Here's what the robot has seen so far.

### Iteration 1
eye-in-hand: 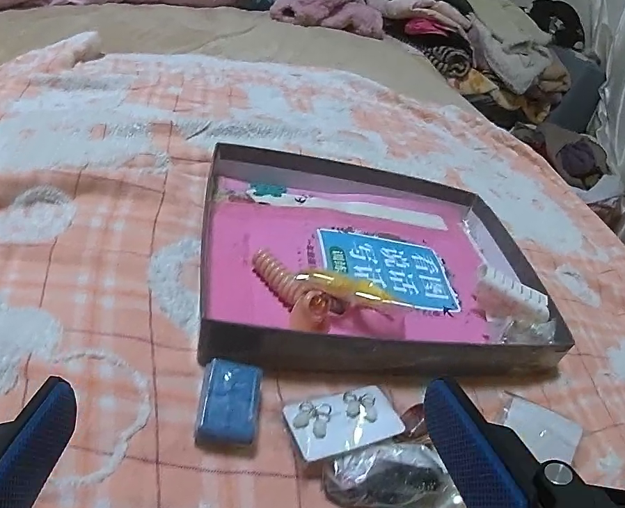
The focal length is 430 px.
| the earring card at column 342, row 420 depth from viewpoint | 233 millimetres |
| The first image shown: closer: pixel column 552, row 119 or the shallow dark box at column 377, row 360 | the shallow dark box at column 377, row 360 |
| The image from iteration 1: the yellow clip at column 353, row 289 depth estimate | 298 millimetres |

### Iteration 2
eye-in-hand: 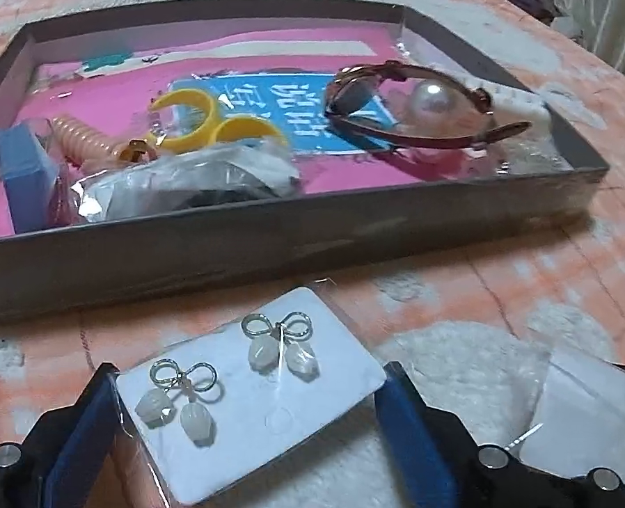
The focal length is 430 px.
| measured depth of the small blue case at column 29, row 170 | 126 millimetres |
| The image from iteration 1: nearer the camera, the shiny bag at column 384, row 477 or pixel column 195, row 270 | the shiny bag at column 384, row 477 |
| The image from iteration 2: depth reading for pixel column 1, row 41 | 270 millimetres |
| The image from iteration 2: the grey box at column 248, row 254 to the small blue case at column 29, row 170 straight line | 85 millimetres |
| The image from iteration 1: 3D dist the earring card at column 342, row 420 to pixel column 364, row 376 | 51 millimetres |
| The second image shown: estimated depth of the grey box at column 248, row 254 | 136 millimetres |
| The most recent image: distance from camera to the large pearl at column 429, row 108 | 189 millimetres |
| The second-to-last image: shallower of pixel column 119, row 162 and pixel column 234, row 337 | pixel column 234, row 337 |
